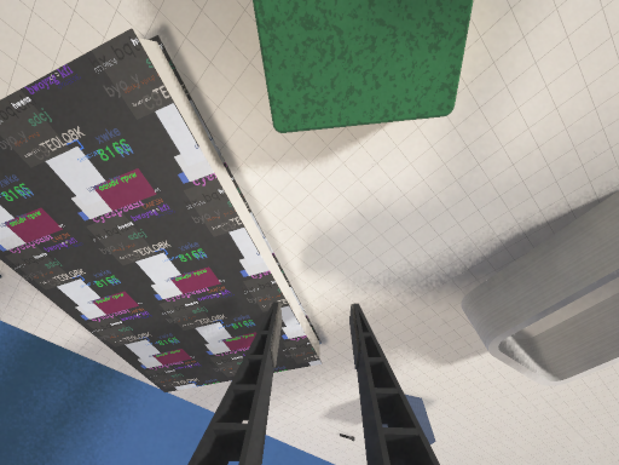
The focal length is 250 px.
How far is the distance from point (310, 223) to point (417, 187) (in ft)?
0.217

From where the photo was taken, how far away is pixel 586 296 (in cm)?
18.0

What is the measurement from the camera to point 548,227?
0.511ft

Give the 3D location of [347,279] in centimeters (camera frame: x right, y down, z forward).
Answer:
(2.7, 3.3, 18.2)

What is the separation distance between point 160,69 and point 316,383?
275 mm

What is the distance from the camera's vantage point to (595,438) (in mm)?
304

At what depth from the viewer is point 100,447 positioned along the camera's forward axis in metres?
0.454

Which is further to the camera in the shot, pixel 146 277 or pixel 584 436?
pixel 584 436

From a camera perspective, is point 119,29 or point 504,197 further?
point 504,197

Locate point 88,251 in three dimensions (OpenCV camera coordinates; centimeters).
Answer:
(-13.1, 1.1, 15.1)

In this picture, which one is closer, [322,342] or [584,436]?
[322,342]

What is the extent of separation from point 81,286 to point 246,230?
0.123m

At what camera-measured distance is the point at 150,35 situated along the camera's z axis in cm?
11.1

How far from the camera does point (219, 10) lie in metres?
0.106

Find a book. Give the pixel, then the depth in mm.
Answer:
(139,219), 139 mm

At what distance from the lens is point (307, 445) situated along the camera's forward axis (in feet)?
1.101

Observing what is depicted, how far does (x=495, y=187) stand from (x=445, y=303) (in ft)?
0.306

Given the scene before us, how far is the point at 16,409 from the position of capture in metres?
0.412
